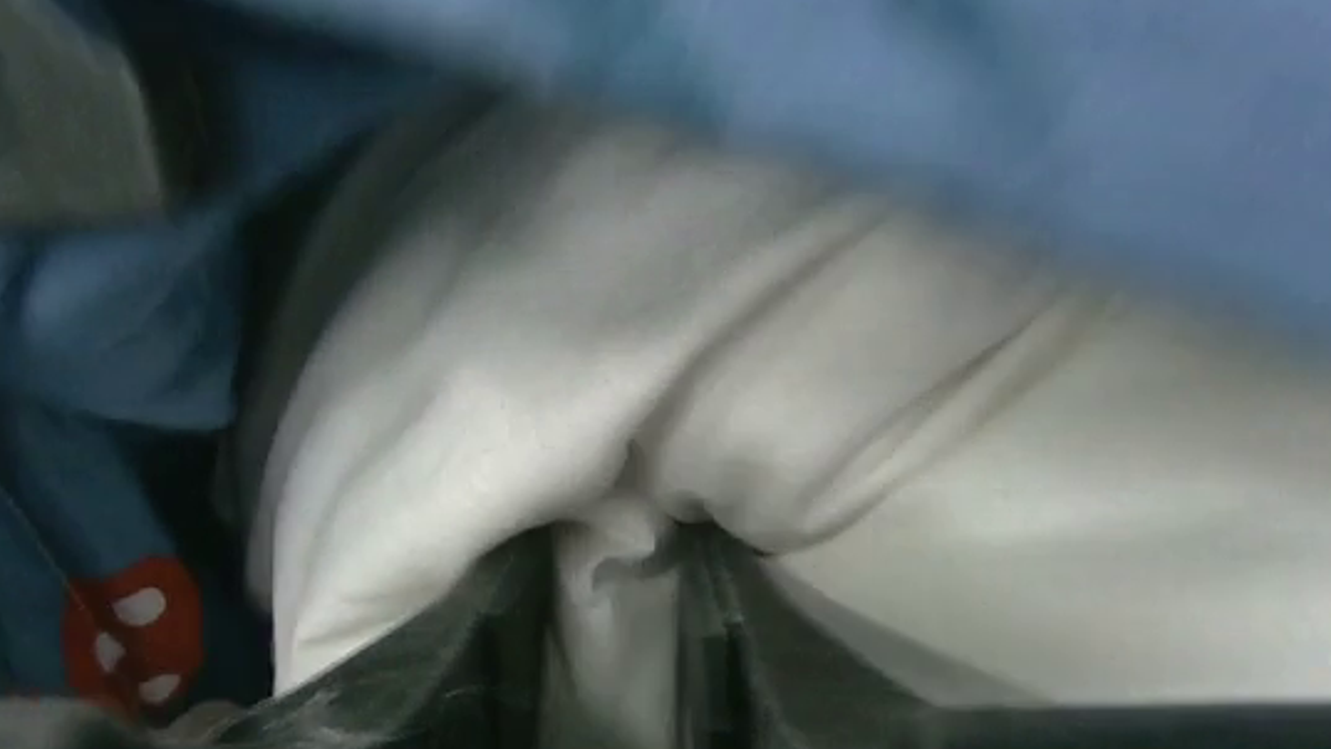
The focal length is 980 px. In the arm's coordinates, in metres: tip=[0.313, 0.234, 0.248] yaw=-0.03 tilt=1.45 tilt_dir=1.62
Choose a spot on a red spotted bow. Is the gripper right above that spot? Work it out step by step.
Red spotted bow: pixel (132, 631)
Going straight down, the gripper lands at: (614, 533)
Gap right in the image ≈ -0.086 m
Gap up in the image ≈ -0.006 m
Image right, in the arm's axes = (cos(yaw), sin(yaw)) = (cos(-0.03), sin(-0.03)) = (1.000, -0.030)
Image up, in the arm's axes = (-sin(yaw), cos(yaw)) = (0.030, 1.000)
Move = gap right * image right + gap up * image up = -0.086 * (1.000, -0.030) + (-0.006) * (0.030, 1.000) = (-0.086, -0.003) m
Goal = tip + move = (0.313, 0.234) + (-0.086, -0.003) = (0.227, 0.231) m
Distance to move = sqrt((-0.086)^2 + (-0.003)^2) = 0.086 m
Lined up (within 0.02 m)? 0.086 >= 0.02, so no
